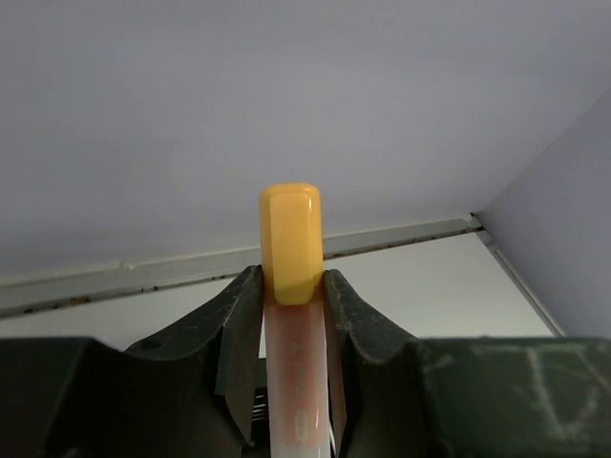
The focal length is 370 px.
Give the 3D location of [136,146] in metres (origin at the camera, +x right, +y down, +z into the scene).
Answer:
(-0.123, -0.063, 0.266)

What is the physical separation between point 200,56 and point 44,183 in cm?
14.2

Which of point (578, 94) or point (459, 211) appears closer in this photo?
point (578, 94)

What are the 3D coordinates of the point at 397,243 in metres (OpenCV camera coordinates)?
(0.122, 0.013, 0.509)

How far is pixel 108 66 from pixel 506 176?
1.806 ft

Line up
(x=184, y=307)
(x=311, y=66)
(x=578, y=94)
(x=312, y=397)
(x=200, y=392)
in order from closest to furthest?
1. (x=200, y=392)
2. (x=312, y=397)
3. (x=311, y=66)
4. (x=184, y=307)
5. (x=578, y=94)

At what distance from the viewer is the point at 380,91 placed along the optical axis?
321 millimetres

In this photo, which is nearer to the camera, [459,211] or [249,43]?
[249,43]

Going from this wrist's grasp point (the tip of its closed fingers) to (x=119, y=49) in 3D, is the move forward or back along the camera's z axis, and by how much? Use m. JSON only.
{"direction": "forward", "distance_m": 0.061}

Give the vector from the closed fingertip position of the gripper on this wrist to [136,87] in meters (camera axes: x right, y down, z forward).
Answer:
(-0.101, -0.108, 0.082)

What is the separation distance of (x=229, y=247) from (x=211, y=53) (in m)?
0.222

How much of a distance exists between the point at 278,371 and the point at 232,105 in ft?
0.657

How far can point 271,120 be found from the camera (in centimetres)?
29.9

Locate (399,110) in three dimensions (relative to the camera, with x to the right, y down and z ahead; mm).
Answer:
(86, -117, 351)

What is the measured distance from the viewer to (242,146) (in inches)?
12.11

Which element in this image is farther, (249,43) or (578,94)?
(578,94)

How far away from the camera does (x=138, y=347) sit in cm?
7.1

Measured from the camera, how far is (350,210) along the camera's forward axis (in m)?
0.463

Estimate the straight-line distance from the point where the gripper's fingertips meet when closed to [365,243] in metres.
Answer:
0.352

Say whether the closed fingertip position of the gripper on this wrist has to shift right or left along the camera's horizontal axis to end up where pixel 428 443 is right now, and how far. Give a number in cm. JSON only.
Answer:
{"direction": "right", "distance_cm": 1.7}

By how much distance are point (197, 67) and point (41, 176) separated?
5.15 inches

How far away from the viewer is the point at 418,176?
0.465 metres

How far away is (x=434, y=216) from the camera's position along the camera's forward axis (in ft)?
1.908

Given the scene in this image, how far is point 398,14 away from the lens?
0.875 ft

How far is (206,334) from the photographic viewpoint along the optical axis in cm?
8.2

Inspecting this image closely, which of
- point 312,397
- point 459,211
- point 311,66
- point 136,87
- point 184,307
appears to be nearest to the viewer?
point 312,397

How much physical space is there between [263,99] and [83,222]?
17.7 centimetres
